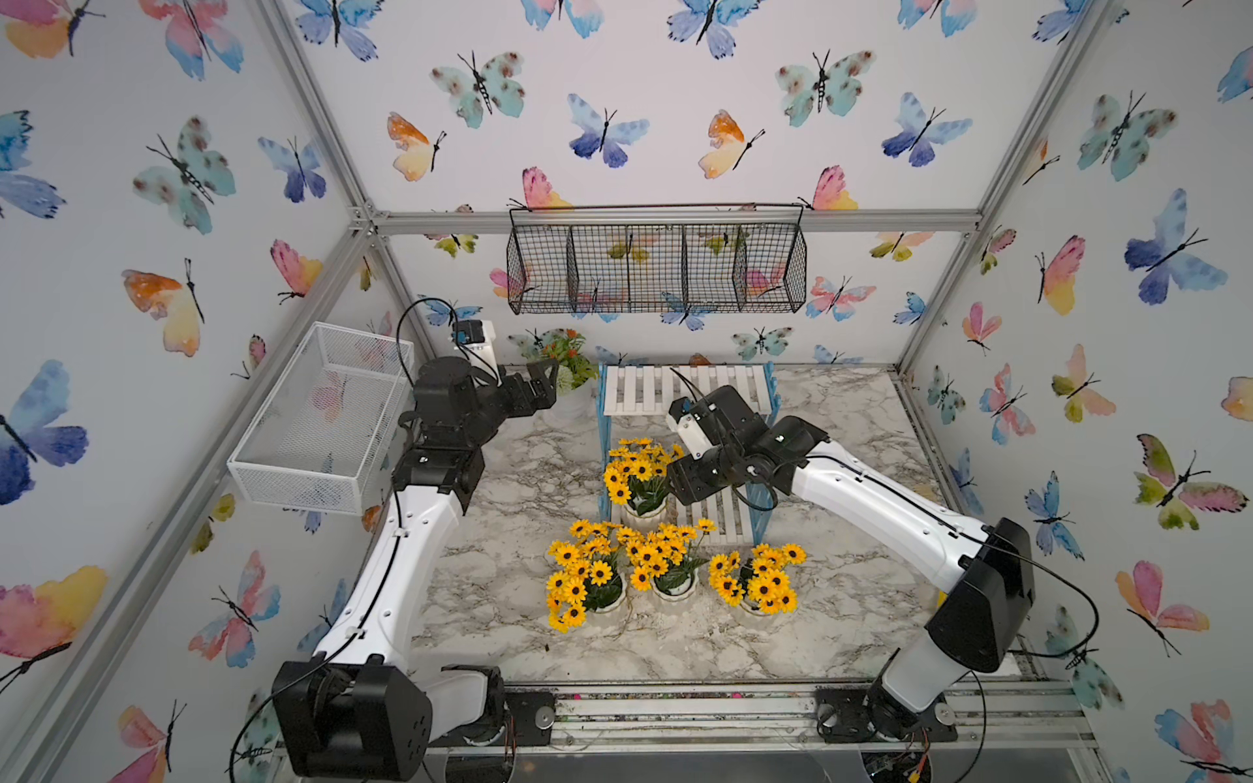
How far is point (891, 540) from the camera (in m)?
0.492
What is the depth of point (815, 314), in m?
1.156
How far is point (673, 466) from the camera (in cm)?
71.7
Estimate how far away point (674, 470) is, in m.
0.716
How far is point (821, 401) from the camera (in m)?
1.168
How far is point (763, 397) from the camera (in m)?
0.809
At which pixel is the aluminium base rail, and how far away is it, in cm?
(691, 715), 76.3 cm
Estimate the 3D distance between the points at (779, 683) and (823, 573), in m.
0.211
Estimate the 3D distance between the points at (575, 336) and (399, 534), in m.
0.644
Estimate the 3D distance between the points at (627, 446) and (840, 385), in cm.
60.6
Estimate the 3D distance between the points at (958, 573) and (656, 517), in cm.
51.8
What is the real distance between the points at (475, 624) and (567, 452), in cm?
38.0
